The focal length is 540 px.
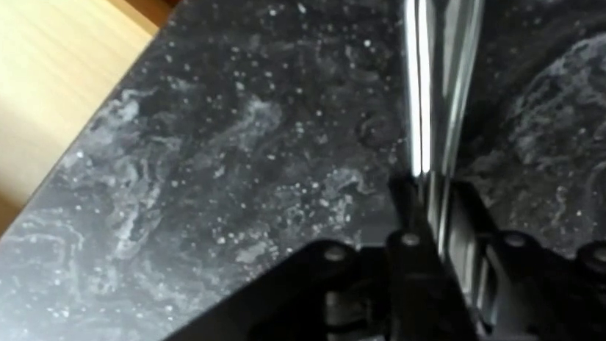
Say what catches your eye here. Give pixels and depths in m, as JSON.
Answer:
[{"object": "knife", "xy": [445, 39], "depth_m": 0.149}]

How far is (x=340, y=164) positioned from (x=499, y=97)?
5.2cm

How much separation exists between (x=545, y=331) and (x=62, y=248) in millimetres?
147

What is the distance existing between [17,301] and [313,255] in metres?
0.121

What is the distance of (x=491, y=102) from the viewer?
0.158 metres

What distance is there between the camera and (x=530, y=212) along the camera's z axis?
17.1cm

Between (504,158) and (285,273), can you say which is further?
(504,158)

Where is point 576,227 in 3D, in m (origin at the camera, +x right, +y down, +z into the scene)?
(0.090, 0.019, 0.172)

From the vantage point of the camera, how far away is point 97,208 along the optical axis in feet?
0.570

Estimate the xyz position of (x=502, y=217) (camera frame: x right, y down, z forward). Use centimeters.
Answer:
(6.5, 1.5, 17.1)

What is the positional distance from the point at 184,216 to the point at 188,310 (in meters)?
0.035

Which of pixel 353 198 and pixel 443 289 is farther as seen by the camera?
pixel 353 198

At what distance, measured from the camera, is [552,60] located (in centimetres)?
15.4

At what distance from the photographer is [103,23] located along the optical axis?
304mm

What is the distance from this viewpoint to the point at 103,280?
0.600 feet

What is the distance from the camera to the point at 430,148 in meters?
0.158

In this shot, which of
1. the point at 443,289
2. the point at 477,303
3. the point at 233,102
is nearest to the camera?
the point at 443,289

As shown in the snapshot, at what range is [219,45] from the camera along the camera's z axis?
155 mm
